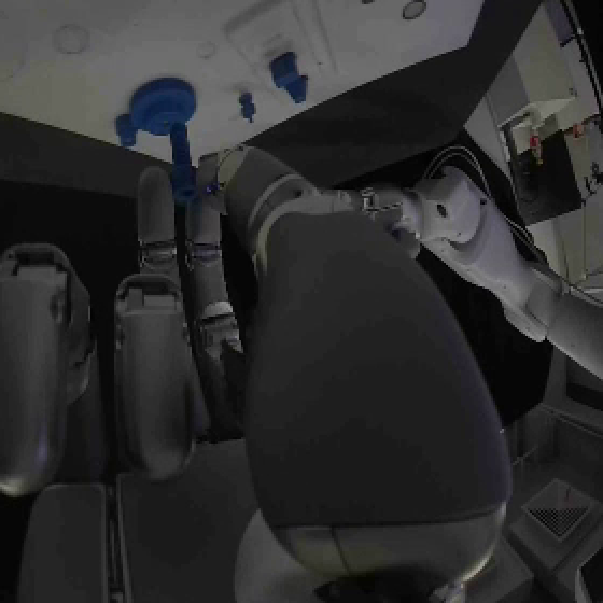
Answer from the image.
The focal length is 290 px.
What is the depth value of the surface at (72, 80)?
A. 4.0 cm
B. 14.1 cm
C. 26.4 cm
D. 7.5 cm
B
camera to the surface at (481, 143) distance pls
A. 95.6 cm
B. 135.8 cm
B
distance from camera to the surface at (237, 136)?
A. 32.7 cm
B. 46.8 cm
A
which one closer to camera, the surface at (317, 46) or the surface at (466, 216)?
A. the surface at (317, 46)
B. the surface at (466, 216)
A
What depth would a depth sensor at the camera report for the surface at (270, 33)?
A. 10.8 cm
B. 46.8 cm
C. 17.6 cm
D. 28.7 cm
C
